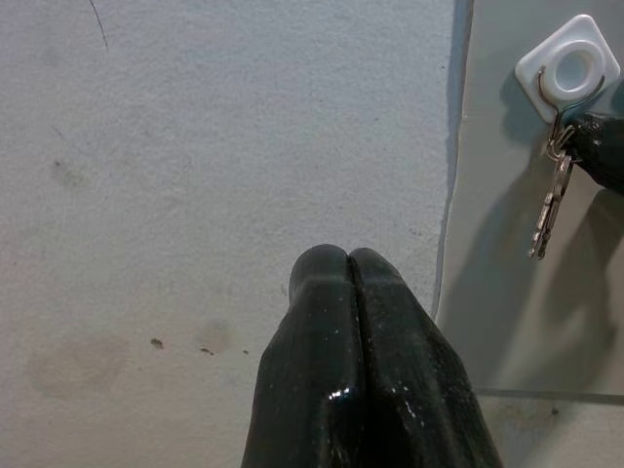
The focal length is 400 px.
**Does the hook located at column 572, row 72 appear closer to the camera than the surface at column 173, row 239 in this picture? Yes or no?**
Yes

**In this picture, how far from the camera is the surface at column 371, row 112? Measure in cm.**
Roughly 20.8cm

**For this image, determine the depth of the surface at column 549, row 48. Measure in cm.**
Roughly 18.8cm

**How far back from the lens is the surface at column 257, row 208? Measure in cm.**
Roughly 22.5cm

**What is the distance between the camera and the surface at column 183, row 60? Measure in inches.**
Roughly 8.1in

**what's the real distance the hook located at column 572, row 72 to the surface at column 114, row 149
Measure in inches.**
Roughly 9.4in

